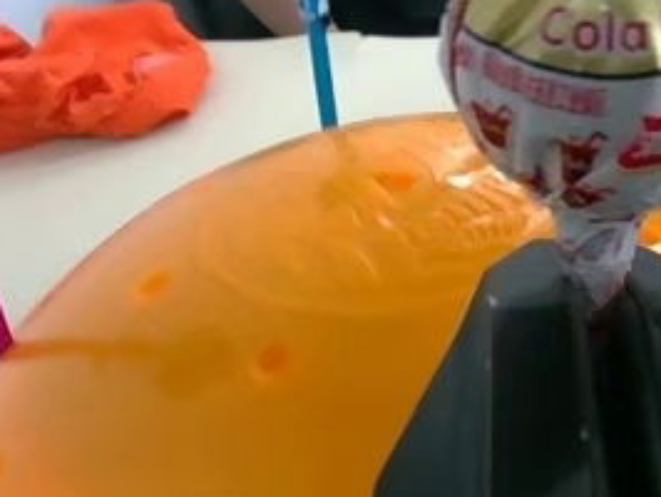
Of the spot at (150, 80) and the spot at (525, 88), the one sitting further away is the spot at (150, 80).
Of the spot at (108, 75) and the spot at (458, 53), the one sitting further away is the spot at (108, 75).
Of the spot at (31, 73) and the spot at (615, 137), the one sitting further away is the spot at (31, 73).
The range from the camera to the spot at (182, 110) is 753 mm.
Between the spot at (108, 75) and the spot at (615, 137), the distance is 721 mm.
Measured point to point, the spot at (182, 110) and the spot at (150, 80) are 31 mm apart.
